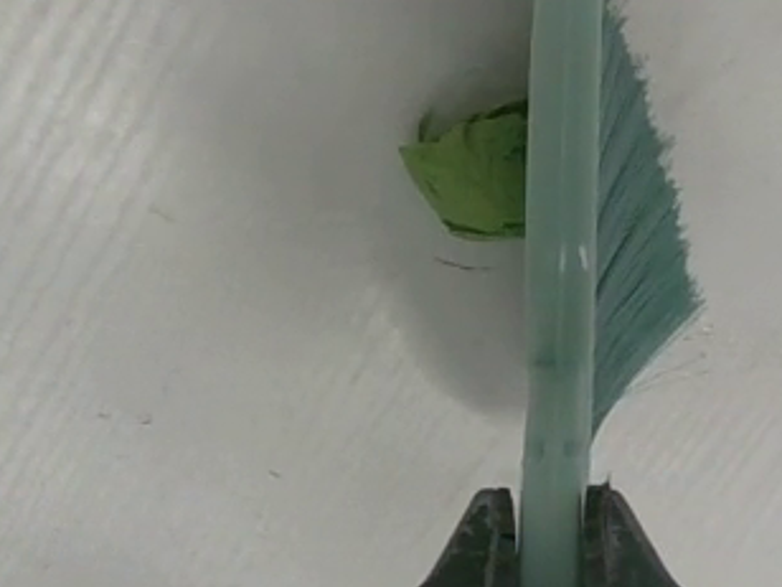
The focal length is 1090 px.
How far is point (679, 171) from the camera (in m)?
0.263
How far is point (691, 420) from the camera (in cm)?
28.6
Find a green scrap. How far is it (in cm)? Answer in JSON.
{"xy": [460, 163], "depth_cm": 23.8}
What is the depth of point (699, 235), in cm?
27.0
